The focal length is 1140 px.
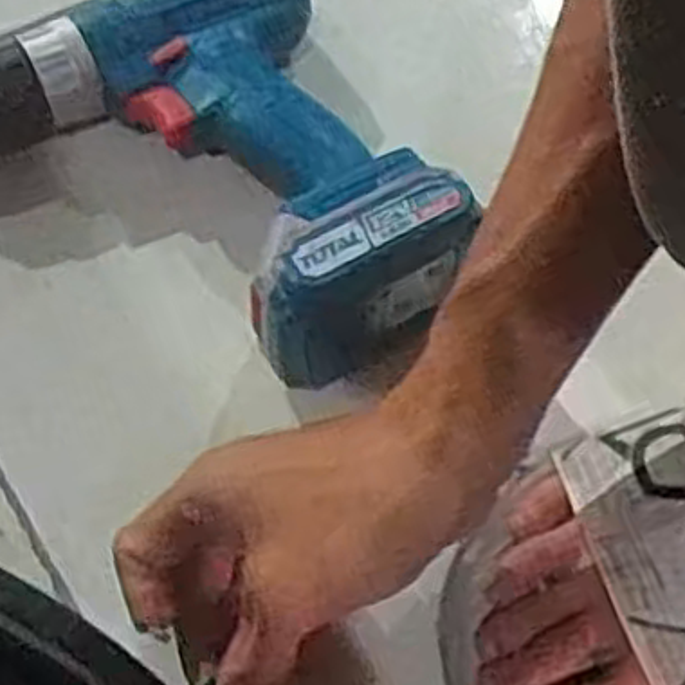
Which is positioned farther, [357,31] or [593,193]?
[357,31]

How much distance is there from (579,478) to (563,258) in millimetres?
99

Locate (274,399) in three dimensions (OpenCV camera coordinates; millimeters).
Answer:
(-28, 23, 471)

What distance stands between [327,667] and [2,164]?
261mm

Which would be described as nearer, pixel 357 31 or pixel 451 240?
pixel 451 240

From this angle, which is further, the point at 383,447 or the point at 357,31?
the point at 357,31

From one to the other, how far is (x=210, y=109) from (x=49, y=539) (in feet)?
0.629

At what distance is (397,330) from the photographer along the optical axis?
1.515ft

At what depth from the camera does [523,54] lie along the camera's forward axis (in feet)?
1.855

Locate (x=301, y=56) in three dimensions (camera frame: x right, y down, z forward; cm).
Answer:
(-2.0, -14.3, 55.9)

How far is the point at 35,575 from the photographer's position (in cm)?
42.6

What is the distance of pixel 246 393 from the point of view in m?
0.473

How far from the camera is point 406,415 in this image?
357 millimetres

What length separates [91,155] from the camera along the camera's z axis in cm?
51.2

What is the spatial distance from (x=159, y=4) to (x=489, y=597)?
0.957ft

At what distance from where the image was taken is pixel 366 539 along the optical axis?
351 millimetres

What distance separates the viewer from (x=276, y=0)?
1.703 feet

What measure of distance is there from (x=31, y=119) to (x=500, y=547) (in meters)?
0.276

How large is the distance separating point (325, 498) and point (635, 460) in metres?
0.123

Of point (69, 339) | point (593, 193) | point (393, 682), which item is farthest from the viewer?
point (69, 339)

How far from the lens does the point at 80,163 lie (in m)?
0.510

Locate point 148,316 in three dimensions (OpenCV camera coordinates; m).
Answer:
(-0.083, -0.011, 0.488)

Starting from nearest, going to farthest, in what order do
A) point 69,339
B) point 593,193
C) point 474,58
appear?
point 593,193
point 69,339
point 474,58
